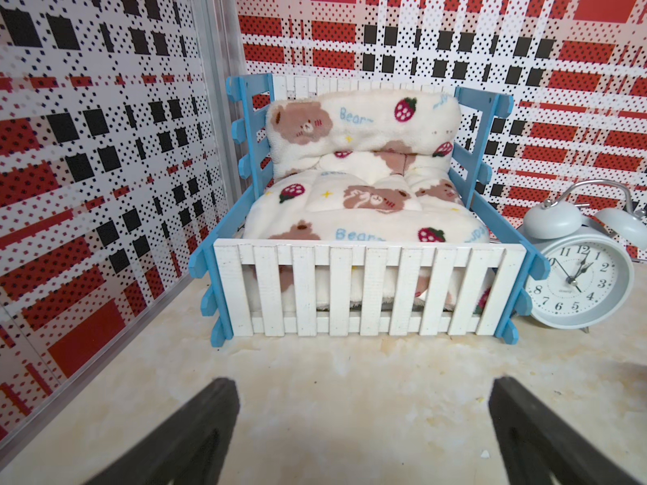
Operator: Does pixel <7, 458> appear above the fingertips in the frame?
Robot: No.
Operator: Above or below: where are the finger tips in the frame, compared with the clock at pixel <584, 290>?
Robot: In the frame, the finger tips are below the clock at pixel <584, 290>.
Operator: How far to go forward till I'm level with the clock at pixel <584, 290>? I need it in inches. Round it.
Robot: Roughly 7 in.
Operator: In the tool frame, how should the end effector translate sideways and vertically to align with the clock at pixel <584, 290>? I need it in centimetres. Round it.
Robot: Shift 24 cm to the right and 9 cm down.
